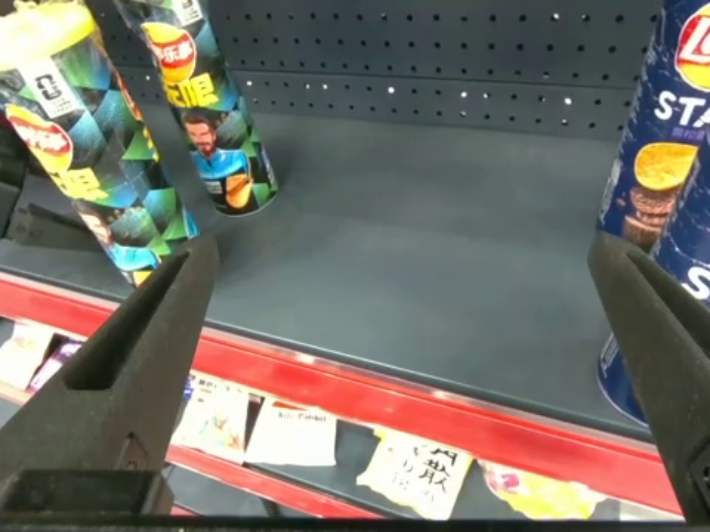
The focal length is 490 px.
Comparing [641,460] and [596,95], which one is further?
[596,95]

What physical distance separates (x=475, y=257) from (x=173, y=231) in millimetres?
225

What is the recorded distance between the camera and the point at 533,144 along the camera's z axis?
0.468 metres

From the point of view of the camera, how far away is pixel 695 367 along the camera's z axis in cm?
8.5

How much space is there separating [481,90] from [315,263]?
9.48 inches

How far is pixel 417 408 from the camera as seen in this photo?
12.41 inches

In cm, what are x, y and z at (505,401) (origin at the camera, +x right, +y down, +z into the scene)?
(9.2, 8.3, 29.5)

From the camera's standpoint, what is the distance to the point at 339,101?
0.533m

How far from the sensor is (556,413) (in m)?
0.284

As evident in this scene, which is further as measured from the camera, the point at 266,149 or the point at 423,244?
the point at 266,149

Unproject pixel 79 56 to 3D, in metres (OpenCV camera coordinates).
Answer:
(-0.140, -0.106, 0.244)

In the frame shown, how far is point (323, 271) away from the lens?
1.279 feet

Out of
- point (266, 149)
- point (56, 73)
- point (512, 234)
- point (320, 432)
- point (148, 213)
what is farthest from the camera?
point (320, 432)

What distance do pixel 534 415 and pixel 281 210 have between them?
279mm

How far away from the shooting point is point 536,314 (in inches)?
13.13

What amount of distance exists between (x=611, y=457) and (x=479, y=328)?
10.8cm

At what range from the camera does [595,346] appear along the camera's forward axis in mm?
310

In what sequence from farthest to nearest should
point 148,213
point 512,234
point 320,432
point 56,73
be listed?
point 320,432
point 512,234
point 148,213
point 56,73

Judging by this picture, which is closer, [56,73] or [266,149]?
[56,73]

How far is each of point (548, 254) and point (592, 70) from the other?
0.182m

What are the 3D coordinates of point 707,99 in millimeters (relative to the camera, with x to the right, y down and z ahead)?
(188, -89, 254)

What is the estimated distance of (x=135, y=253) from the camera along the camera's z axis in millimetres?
328

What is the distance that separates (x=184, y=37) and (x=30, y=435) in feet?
1.056
